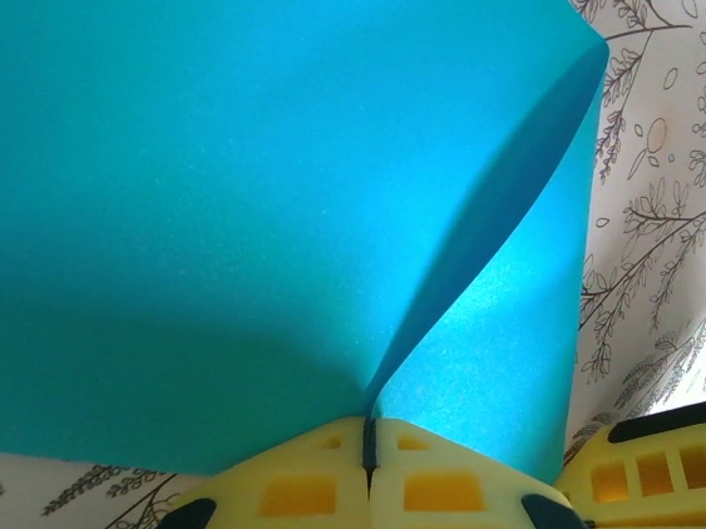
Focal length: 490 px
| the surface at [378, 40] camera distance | 7.2 centimeters. |
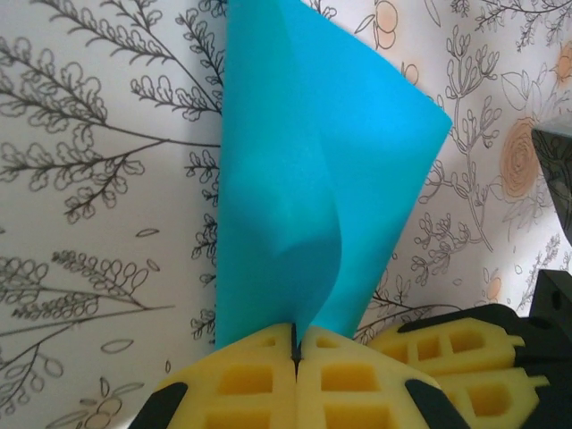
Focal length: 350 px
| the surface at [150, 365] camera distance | 8.6 centimeters. |
